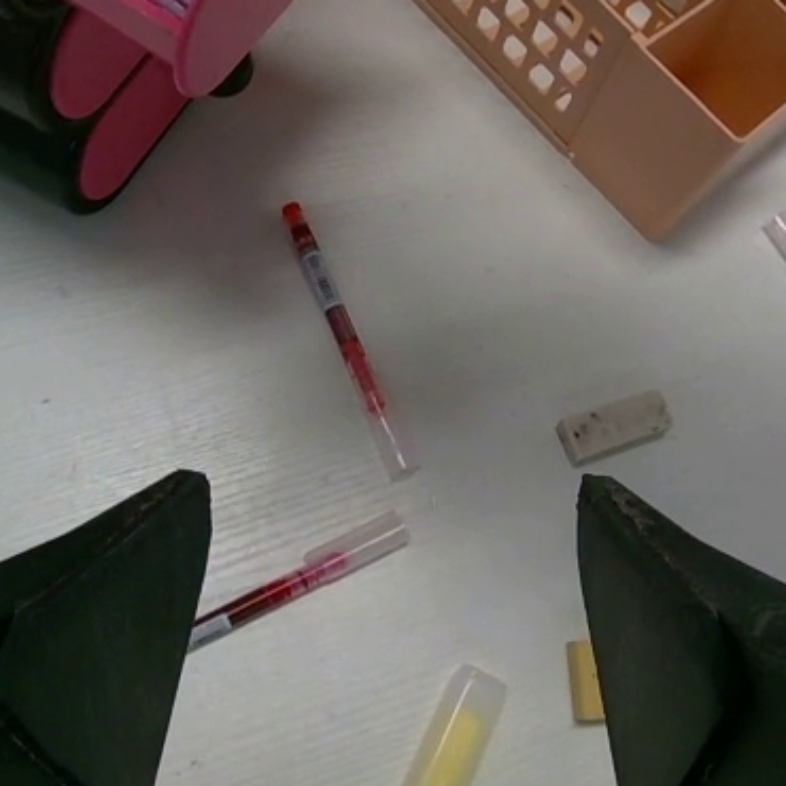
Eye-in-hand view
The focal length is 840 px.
Q1. If the camera had to face the grey eraser squarely, which way would it rotate, left or right? Answer in JSON.
A1. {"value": "right"}

Q2. To protect a centred gripper from the grey eraser, on which side should a bumper pad go, right or left? Answer in JSON.
A2. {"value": "right"}

